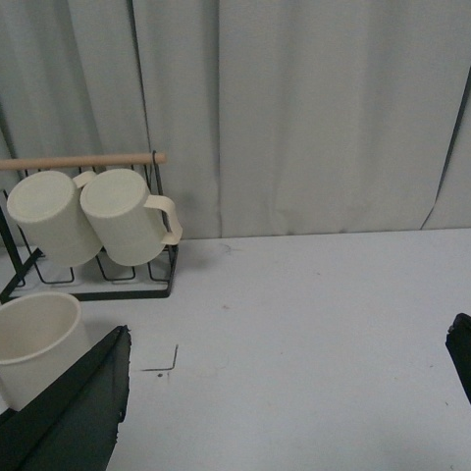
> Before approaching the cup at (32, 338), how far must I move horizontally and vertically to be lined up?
22.7 cm to the left and 22.2 cm down
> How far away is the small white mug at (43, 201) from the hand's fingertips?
40.2 cm
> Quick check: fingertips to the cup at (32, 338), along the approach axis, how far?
22.3 cm
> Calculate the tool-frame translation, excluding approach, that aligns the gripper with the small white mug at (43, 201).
22.7 cm to the left and 10.7 cm down
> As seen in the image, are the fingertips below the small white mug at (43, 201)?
yes
